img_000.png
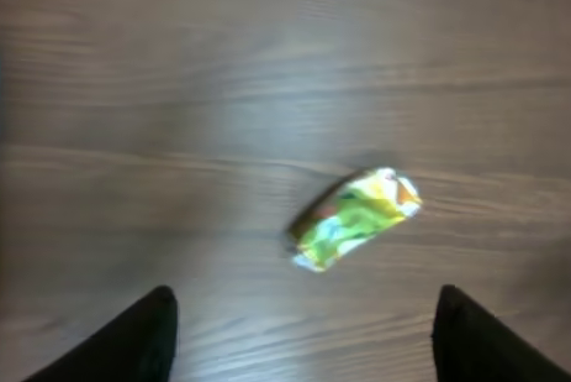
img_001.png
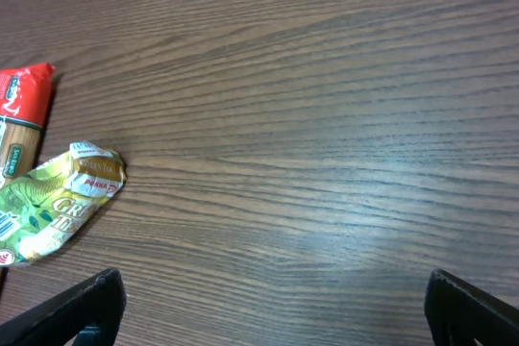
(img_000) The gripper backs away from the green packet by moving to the left.
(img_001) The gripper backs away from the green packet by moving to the right.
